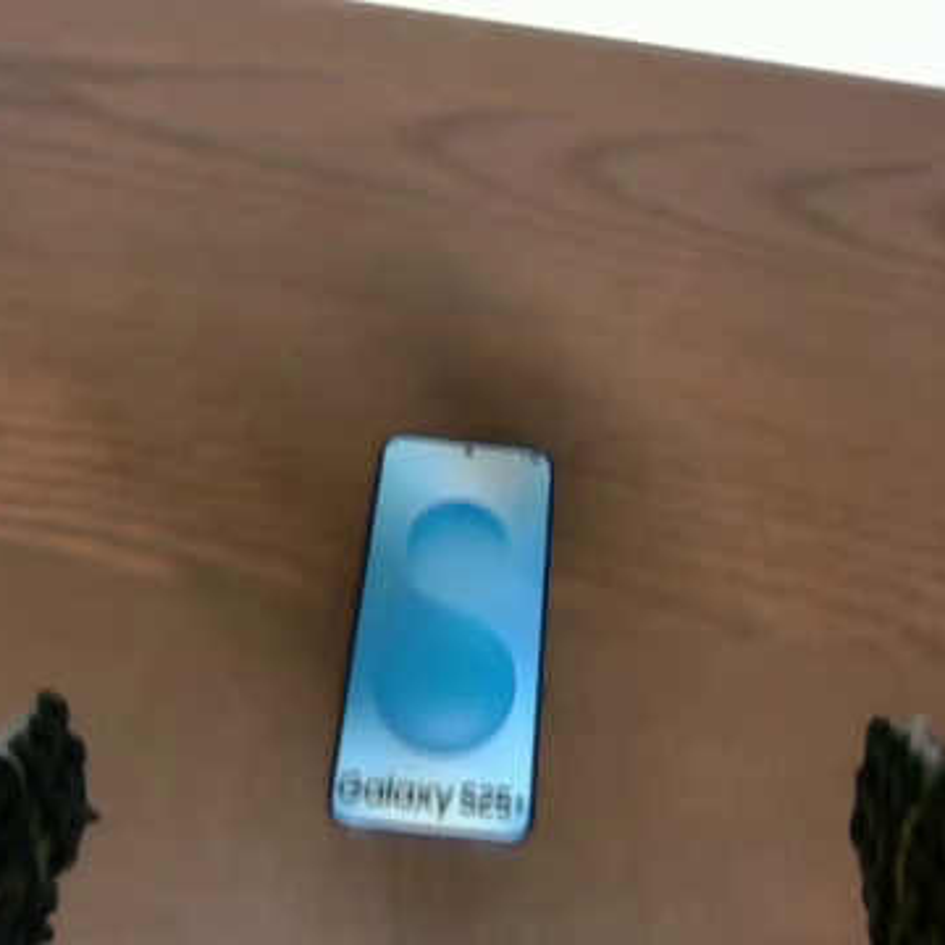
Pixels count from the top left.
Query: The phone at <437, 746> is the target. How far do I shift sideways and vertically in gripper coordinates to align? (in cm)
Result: Left 1.4 cm, then down 15.7 cm
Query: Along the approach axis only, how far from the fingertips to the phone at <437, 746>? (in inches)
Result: 6.6 in
